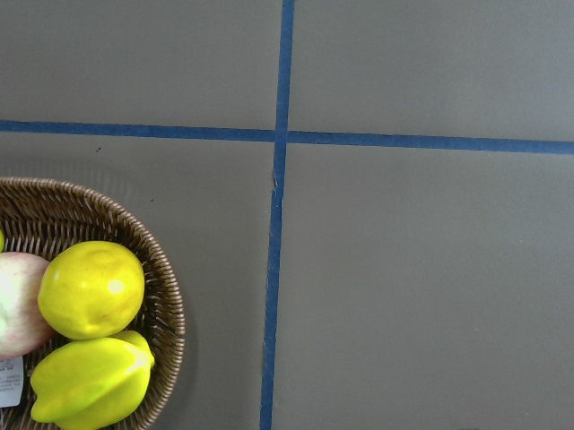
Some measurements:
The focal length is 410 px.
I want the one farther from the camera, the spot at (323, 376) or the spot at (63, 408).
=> spot at (323, 376)
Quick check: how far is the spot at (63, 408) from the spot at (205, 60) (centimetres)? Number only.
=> 29.0
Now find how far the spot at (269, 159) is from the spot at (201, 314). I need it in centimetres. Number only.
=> 14.6
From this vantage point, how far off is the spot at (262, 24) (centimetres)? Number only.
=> 34.8
